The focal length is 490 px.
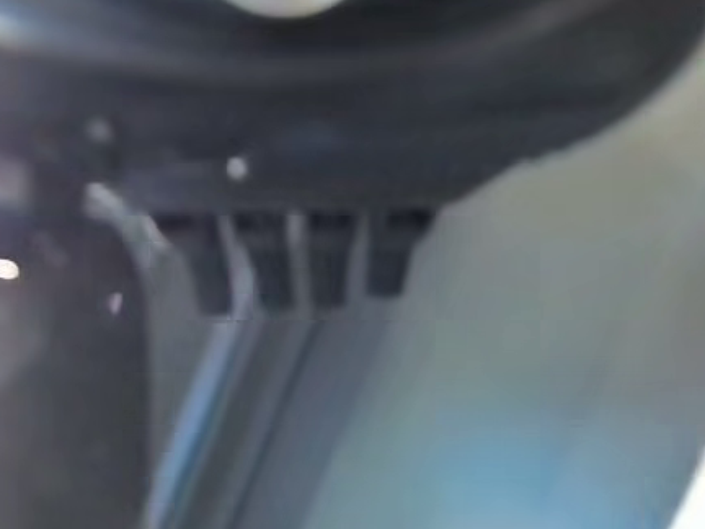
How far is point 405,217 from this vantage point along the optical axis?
10.3 centimetres

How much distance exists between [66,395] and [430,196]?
5.6cm

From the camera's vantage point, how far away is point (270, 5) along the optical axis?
48mm

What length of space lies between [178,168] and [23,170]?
0.063 ft

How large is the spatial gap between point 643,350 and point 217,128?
0.245 m

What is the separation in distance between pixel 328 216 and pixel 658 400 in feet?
0.694

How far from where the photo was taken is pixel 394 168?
0.064m

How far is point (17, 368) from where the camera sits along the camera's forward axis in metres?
0.060

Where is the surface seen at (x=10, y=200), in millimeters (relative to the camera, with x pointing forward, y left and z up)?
(60, 42, 8)

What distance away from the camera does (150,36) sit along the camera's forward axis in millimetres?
49

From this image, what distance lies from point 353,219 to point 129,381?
0.167 ft

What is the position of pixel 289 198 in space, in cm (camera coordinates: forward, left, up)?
(6.8, 0.9, 0.9)

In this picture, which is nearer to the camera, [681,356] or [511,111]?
[511,111]

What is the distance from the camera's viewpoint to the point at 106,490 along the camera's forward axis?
7.1cm

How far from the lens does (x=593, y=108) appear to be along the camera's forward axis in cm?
6.0

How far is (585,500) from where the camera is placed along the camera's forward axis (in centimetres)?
22.5

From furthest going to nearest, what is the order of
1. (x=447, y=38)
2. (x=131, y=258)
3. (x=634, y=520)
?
(x=634, y=520) → (x=131, y=258) → (x=447, y=38)

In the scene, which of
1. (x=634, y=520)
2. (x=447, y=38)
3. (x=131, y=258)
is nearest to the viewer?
(x=447, y=38)

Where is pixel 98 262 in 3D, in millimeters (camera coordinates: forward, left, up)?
(66, 35, 0)

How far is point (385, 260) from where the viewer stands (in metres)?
0.113

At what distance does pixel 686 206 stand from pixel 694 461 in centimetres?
12.0

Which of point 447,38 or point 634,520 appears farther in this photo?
point 634,520

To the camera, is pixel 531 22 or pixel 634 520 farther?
pixel 634 520
